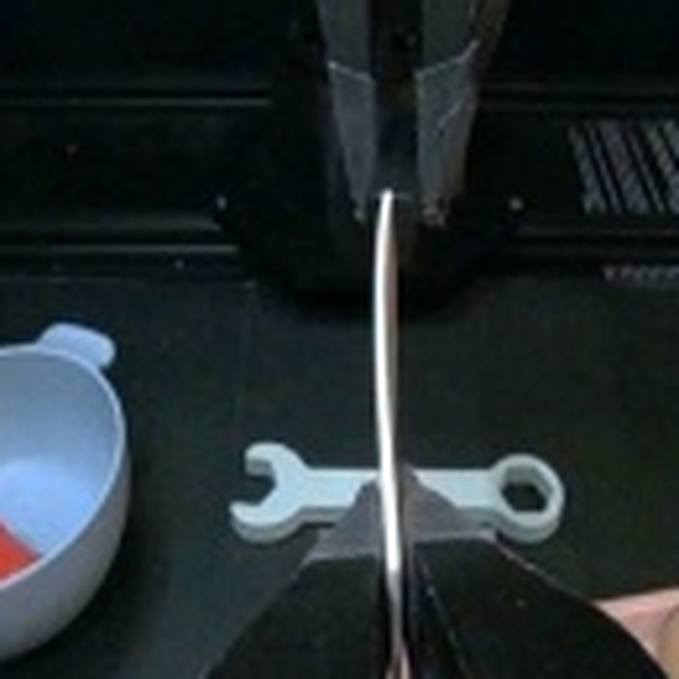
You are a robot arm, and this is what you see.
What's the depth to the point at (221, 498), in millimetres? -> 405 millimetres
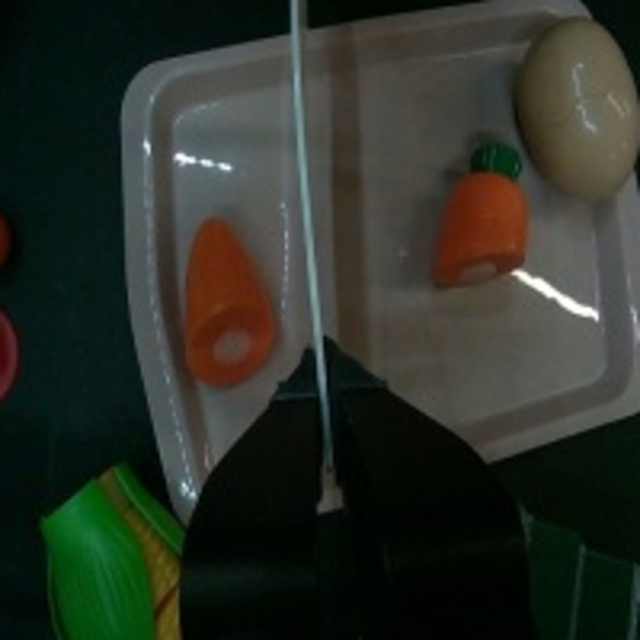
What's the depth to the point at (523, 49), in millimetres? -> 231 millimetres
